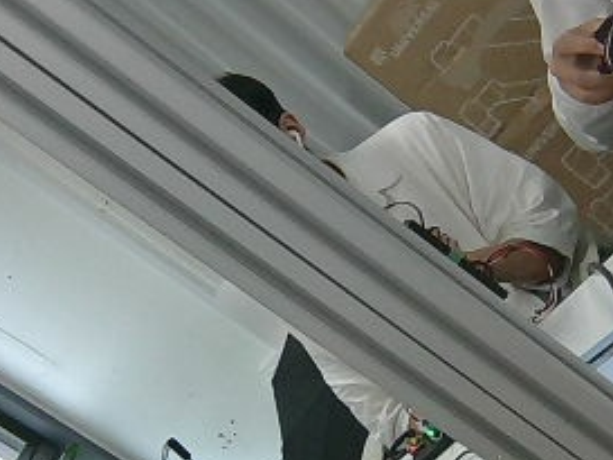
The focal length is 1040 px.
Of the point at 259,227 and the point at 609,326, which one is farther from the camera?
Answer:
point at 609,326
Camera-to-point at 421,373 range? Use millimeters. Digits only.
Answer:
463
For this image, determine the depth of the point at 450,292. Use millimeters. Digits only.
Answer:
450
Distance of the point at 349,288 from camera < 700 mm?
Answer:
Yes
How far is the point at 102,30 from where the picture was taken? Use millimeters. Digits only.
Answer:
423
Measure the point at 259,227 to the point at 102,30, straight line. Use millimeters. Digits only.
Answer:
100
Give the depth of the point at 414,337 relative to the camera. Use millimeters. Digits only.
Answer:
456
